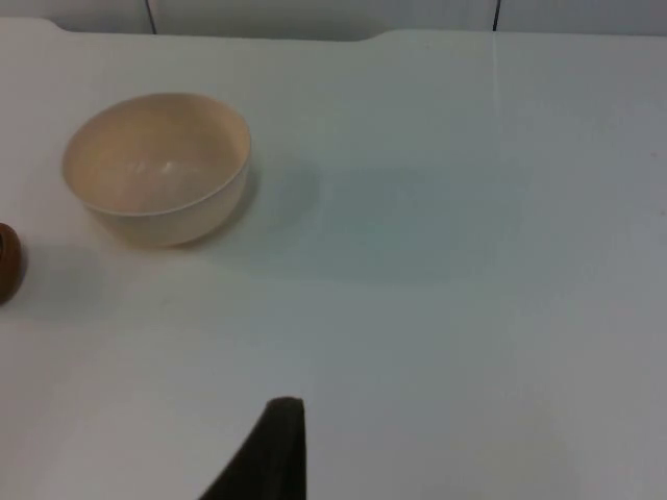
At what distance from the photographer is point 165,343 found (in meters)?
0.462

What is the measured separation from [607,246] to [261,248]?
0.905 feet

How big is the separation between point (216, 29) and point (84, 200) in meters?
0.352

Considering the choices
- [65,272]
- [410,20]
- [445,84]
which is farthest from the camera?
[410,20]

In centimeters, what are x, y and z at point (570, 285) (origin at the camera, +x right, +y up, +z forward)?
(18.0, -1.3, 48.3)

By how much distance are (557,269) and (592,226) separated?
0.059 m

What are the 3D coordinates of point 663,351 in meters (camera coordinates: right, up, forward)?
(0.228, -0.058, 0.443)

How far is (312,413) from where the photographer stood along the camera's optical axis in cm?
42.2

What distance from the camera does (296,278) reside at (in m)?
0.497

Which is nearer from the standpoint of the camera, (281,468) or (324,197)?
(281,468)

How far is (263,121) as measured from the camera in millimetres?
627

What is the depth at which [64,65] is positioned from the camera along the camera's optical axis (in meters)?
0.701

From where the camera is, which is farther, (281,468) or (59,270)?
(59,270)

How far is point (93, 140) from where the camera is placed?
51.9 cm

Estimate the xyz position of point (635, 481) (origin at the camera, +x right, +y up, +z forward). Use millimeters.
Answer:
(182, -129, 385)

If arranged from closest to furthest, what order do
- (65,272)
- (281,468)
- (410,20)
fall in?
(281,468) < (65,272) < (410,20)

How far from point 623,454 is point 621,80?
1.353 ft

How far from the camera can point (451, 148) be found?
591 mm

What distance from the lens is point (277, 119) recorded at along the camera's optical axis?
24.74 inches

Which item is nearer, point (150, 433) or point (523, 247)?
point (150, 433)

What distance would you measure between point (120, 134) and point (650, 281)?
0.439 metres

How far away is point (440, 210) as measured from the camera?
53.9cm

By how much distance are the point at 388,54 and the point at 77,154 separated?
13.93 inches
